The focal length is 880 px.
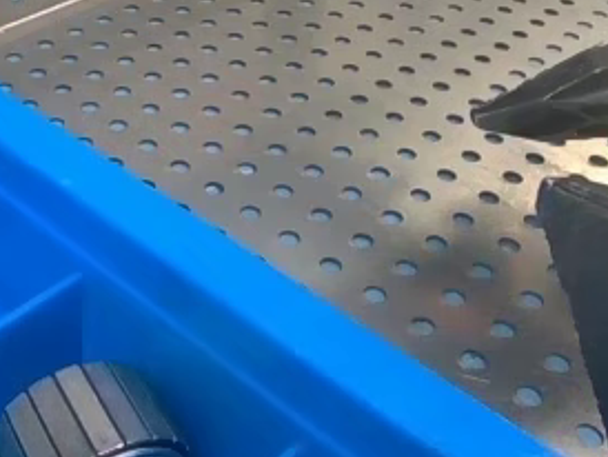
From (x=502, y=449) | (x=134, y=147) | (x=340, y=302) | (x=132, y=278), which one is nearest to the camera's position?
(x=502, y=449)

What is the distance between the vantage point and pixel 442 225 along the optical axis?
263mm

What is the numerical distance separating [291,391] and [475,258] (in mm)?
110

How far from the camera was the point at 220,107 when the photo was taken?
29.6cm

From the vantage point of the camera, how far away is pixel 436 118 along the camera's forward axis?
306mm

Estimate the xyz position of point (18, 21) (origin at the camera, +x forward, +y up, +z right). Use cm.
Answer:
(32.7, 8.2, -11.2)

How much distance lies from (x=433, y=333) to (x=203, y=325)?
8.4 cm

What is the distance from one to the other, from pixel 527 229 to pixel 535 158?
0.126ft

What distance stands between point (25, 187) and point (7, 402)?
4.5 cm

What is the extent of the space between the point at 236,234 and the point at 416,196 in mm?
60

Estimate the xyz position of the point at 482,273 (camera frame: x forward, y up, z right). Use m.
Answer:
(0.251, -0.012, 0.047)

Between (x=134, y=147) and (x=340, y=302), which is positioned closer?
(x=340, y=302)

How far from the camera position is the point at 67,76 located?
302 mm

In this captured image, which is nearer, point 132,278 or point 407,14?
point 132,278

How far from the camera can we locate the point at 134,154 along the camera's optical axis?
0.27m

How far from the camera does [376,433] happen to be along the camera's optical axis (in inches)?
5.86

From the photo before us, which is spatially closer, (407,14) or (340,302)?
(340,302)

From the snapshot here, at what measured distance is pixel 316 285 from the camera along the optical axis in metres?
0.24

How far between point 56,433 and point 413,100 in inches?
7.79

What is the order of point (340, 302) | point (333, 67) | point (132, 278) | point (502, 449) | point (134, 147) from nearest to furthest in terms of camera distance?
point (502, 449) → point (132, 278) → point (340, 302) → point (134, 147) → point (333, 67)

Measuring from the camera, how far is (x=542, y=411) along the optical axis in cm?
21.7

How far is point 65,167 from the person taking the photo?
178mm

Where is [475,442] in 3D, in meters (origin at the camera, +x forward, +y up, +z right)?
(0.145, -0.033, 0.026)
